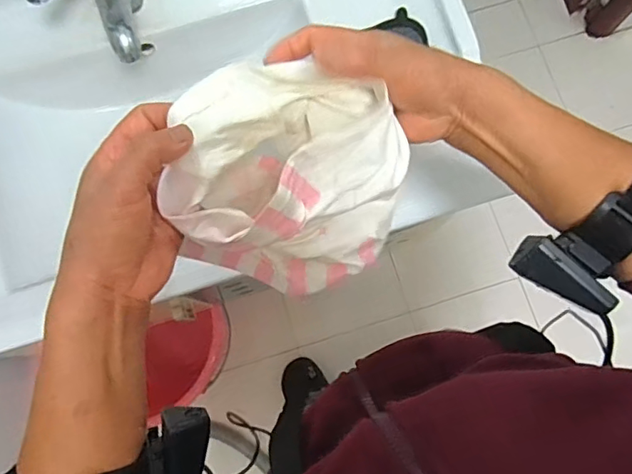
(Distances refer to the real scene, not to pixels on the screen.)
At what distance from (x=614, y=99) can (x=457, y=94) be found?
1.37 meters

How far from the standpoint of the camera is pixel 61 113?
2.234ft

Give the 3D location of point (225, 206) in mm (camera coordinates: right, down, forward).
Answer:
(-59, -20, 348)

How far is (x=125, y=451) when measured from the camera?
0.31 meters

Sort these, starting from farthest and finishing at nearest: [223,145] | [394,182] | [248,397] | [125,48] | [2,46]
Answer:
[248,397] > [2,46] > [125,48] > [394,182] > [223,145]

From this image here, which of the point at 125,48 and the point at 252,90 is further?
the point at 125,48

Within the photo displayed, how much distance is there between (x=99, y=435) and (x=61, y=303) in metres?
0.08

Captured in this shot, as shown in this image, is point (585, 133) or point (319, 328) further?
point (319, 328)

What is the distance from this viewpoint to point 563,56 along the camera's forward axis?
1455 mm

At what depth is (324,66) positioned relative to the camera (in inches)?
12.15

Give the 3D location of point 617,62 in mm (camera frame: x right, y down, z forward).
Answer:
(830, -480, 1455)

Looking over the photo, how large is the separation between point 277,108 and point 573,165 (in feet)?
0.64

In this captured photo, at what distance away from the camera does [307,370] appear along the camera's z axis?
126.3 centimetres

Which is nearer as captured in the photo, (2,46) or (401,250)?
(2,46)

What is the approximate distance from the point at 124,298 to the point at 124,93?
1.531 ft

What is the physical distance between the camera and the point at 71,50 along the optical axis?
2.222 ft

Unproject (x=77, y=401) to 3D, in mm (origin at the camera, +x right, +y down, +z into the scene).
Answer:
(-134, 92, 296)

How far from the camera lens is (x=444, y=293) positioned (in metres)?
1.29

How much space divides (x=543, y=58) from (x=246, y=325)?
1.07m

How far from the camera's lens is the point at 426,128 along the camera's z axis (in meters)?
0.37

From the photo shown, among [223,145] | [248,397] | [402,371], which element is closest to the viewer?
[223,145]

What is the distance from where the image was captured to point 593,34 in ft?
4.80

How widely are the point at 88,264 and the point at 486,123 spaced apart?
0.26 meters
